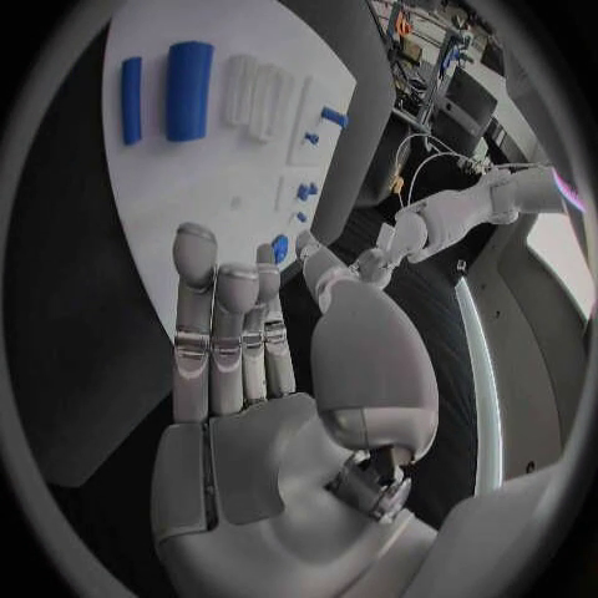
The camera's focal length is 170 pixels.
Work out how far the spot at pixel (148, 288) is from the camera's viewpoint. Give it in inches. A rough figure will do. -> 6 in
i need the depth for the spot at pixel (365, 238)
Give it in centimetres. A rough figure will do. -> 169 cm
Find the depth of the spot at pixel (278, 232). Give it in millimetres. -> 319 mm
